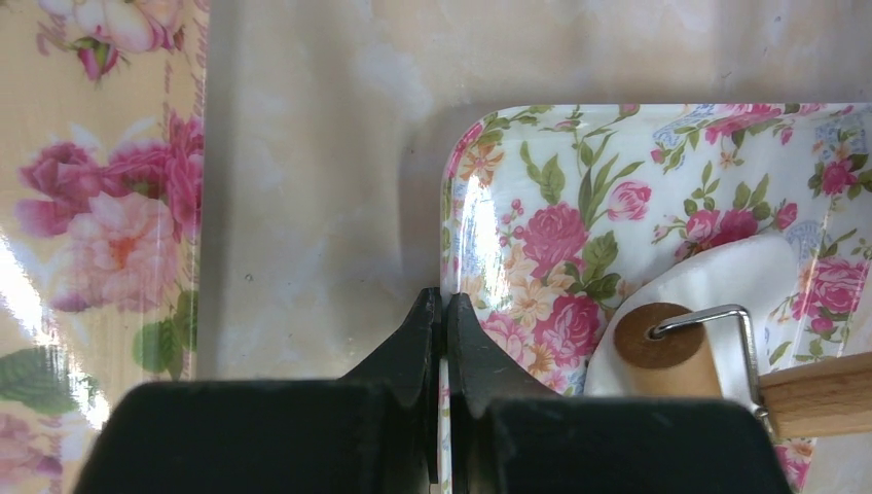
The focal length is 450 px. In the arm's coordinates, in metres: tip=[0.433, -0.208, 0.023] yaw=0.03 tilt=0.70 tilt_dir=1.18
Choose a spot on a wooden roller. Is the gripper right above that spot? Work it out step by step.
Wooden roller: at (815, 395)
Spot straight below the gripper: (439, 300)
Error right in the picture ≈ 0.128 m
Error up in the picture ≈ -0.035 m
Picture right, in the arm's axes = (cos(yaw), sin(yaw)) = (cos(0.03), sin(0.03)) = (1.000, 0.030)
Picture up, in the arm's axes = (-sin(yaw), cos(yaw)) = (-0.030, 1.000)
Move = error right · picture right + error up · picture up = 0.128 · (1.000, 0.030) + (-0.035) · (-0.030, 1.000) = (0.129, -0.031) m
Target = tip + move = (0.433, -0.208) + (0.129, -0.031) = (0.562, -0.239) m
Length of the move = √(0.129² + (-0.031)²) = 0.133 m
Lined up (within 0.02 m)? 0.133 ≥ 0.02, so no
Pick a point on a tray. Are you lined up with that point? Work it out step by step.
Tray: at (597, 190)
Spot straight below the gripper: (439, 300)
Error right in the picture ≈ 0.060 m
Error up in the picture ≈ 0.036 m
Picture right, in the arm's axes = (cos(yaw), sin(yaw)) = (cos(0.03), sin(0.03)) = (1.000, 0.030)
Picture up, in the arm's axes = (-sin(yaw), cos(yaw)) = (-0.030, 1.000)
Move = error right · picture right + error up · picture up = 0.060 · (1.000, 0.030) + 0.036 · (-0.030, 1.000) = (0.059, 0.038) m
Target = tip + move = (0.433, -0.208) + (0.059, 0.038) = (0.492, -0.170) m
Length of the move = √(0.059² + 0.038²) = 0.070 m
Lined up (within 0.02 m)? 0.070 ≥ 0.02, so no
